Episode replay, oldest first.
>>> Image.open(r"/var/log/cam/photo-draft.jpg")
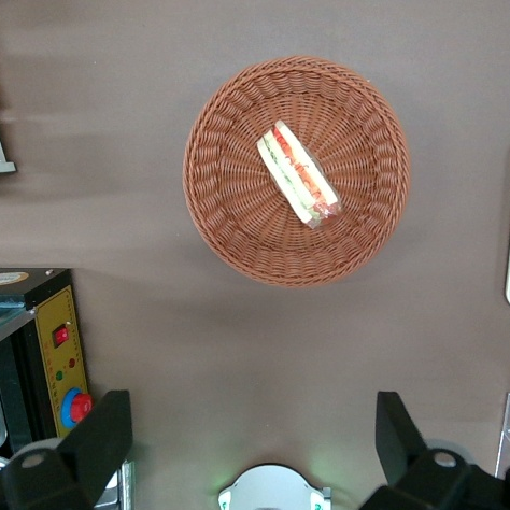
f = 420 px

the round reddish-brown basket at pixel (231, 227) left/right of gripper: Left.
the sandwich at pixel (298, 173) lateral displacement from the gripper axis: 27 mm to the right.
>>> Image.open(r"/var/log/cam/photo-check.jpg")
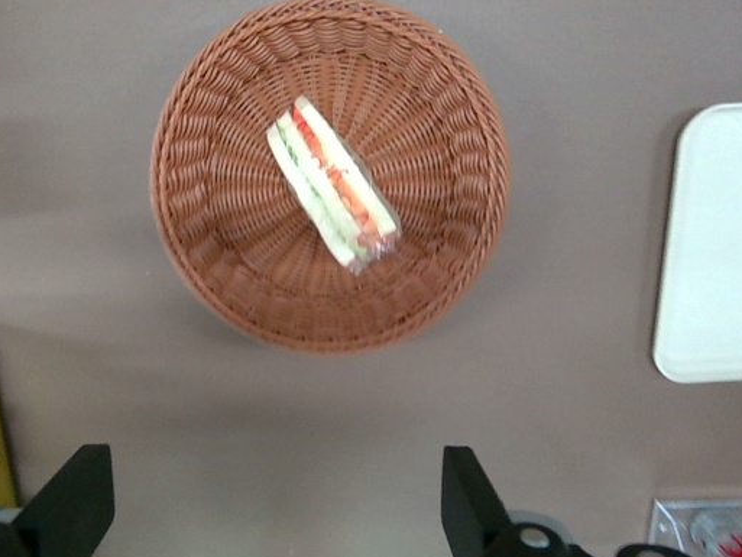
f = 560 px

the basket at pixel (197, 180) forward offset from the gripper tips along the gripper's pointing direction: 347 mm.
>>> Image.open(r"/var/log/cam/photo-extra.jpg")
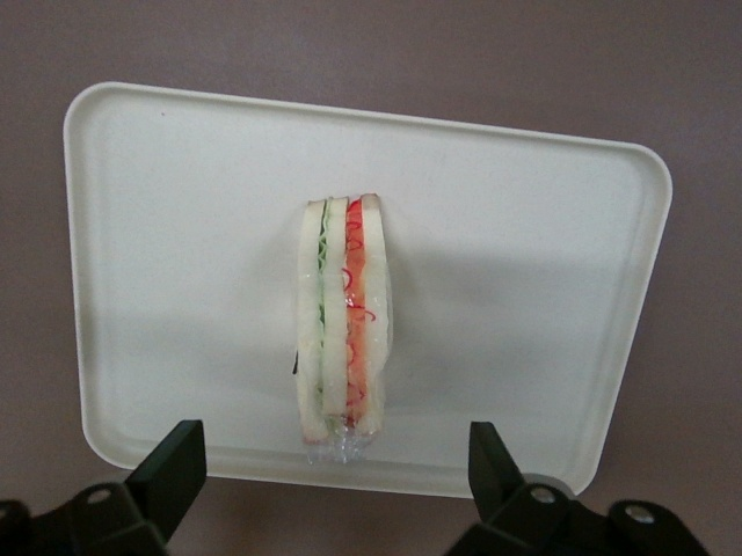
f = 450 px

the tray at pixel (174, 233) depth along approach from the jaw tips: 142 mm.
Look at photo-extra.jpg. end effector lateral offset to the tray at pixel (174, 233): 117 mm to the left.
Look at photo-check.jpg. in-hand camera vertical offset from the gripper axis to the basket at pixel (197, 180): 78 mm up.
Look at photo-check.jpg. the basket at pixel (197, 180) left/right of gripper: Left.
